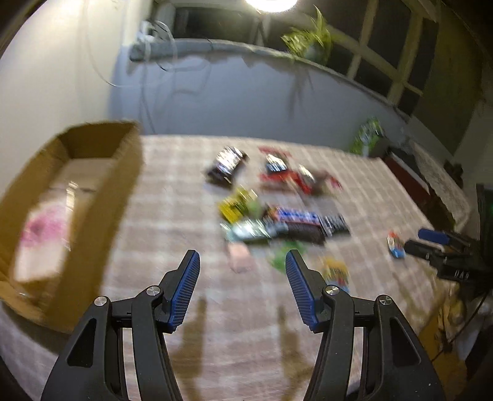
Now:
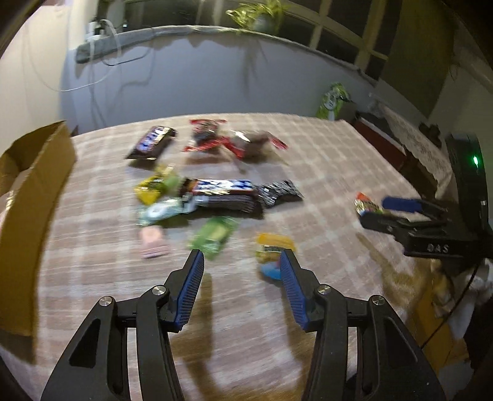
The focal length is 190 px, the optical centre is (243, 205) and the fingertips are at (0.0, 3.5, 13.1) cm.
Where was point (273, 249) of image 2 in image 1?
[332, 272]
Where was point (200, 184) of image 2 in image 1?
[280, 212]
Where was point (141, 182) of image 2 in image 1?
[224, 201]
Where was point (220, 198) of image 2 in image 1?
[297, 226]
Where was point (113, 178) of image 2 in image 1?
[190, 190]
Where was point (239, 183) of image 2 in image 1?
[309, 215]
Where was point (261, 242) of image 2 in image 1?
[326, 266]
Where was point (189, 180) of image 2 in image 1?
[269, 206]
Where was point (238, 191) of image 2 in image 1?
[310, 222]
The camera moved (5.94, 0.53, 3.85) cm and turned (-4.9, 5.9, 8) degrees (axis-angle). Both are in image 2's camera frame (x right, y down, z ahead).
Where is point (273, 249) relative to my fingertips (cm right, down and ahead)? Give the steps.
In image 1: (332, 272)
Lens distortion: too large to triangulate
Estimated depth ≈ 13.9 cm
Right of the camera = (x - centre x) · depth / focal length = (273 - 243) · 13.9 / 190 = 2.2 cm
Down from the camera = (y - centre y) · depth / focal length = (249 - 205) · 13.9 / 190 = 3.2 cm
Offset = (right, down, depth) - fingertips = (2.2, 3.2, 13.9) - (0.0, 3.5, 13.1) = (2.2, -0.3, 0.8) cm
Between the fingers? maybe
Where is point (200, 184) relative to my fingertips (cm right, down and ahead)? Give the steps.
In image 1: (280, 212)
Lens distortion: small
Corrected for the turn = (280, 212) rotated by (4.9, -5.9, -8) degrees = (260, 192)
Disparity in x = 260 - 200 = 60 px
Pixels from centre = 260 - 243 = 17 px
Depth = (focal length · move right - pixels from centre · move ahead) / disparity = (190 · 5.94 - 17 · 3.85) / 60 = (1128.6 - 65.45) / 60 = 1063.15 / 60 = 17.7 cm
Right of the camera = (x - centre x) · depth / focal length = (200 - 243) · 17.7 / 190 = -4.0 cm
Down from the camera = (y - centre y) · depth / focal length = (184 - 205) · 17.7 / 190 = -2.0 cm
Offset = (right, down, depth) - fingertips = (-4.0, -2.0, 17.7) - (0.0, 3.5, 13.1) = (-4.0, -5.5, 4.6) cm
Between the fingers? no
